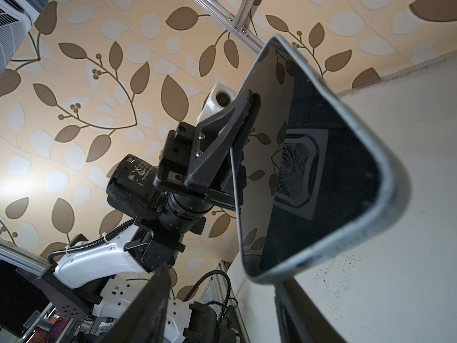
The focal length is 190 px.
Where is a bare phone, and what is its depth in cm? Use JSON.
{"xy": [314, 149], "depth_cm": 7.6}
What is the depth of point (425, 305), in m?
0.240
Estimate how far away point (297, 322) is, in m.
0.066
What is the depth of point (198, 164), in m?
0.186
